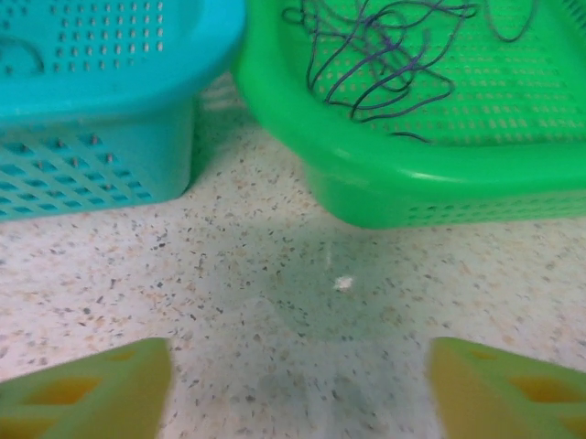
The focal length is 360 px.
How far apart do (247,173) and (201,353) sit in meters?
0.095

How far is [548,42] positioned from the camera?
256 mm

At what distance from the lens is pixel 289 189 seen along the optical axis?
0.193 meters

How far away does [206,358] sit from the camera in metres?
0.153

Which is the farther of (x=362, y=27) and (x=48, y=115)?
(x=362, y=27)

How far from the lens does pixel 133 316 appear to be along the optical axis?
0.159 meters

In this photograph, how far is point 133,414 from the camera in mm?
74

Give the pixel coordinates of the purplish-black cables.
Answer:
[380, 55]

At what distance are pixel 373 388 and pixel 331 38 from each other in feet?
0.732

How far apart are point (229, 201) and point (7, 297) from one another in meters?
0.109

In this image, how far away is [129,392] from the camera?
7.3 cm

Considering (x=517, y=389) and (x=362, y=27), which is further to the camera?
(x=362, y=27)

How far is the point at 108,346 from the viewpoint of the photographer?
0.500 feet

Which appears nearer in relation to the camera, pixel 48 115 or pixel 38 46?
pixel 48 115

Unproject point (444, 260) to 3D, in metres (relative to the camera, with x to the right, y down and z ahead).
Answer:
(0.075, 0.019, 0.179)

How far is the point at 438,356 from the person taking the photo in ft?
0.289

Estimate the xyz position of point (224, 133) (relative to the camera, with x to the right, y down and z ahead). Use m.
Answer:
(-0.041, -0.053, 0.209)

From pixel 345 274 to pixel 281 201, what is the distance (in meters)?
0.051
